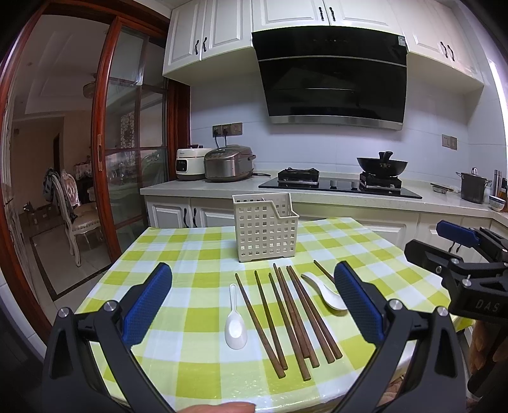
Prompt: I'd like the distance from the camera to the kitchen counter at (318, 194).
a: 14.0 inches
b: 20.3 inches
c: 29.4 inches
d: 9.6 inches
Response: c: 29.4 inches

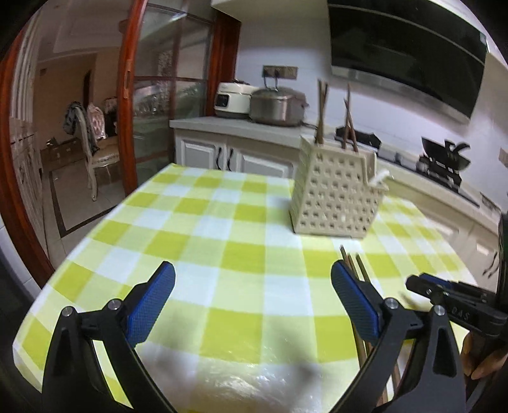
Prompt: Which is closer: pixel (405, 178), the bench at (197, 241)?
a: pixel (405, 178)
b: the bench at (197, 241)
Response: b: the bench at (197, 241)

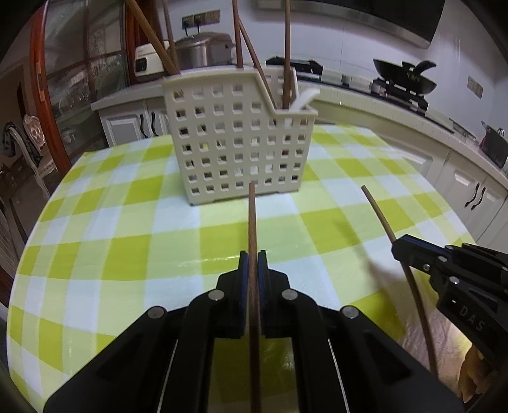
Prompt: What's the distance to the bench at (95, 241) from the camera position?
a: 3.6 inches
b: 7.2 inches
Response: b: 7.2 inches

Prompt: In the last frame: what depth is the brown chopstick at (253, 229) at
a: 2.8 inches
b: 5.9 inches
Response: b: 5.9 inches

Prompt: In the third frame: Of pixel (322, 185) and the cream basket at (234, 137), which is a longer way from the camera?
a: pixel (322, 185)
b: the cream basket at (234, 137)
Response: a: pixel (322, 185)

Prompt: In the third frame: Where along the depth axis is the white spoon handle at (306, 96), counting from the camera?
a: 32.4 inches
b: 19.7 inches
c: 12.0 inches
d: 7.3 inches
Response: d: 7.3 inches

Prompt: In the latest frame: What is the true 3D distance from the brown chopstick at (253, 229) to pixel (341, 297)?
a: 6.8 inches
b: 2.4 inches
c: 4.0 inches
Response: c: 4.0 inches

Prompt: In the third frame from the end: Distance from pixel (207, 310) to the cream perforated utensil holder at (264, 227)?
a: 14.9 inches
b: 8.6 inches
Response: b: 8.6 inches

